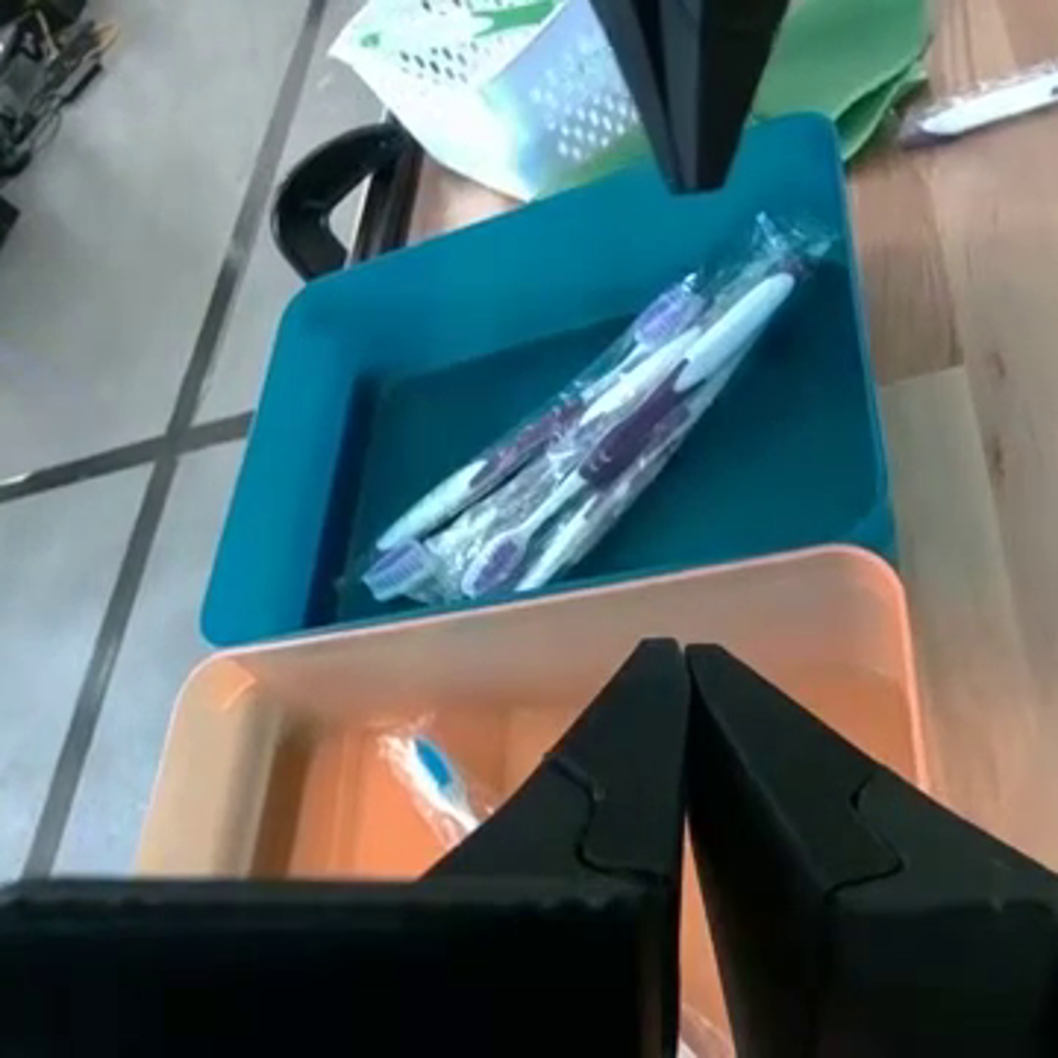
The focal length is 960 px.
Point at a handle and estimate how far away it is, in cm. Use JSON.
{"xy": [330, 174], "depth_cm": 55.4}
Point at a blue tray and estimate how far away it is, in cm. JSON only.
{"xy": [433, 339], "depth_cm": 45.7}
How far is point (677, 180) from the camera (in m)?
0.240
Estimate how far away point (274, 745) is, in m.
0.376
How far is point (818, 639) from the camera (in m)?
0.290
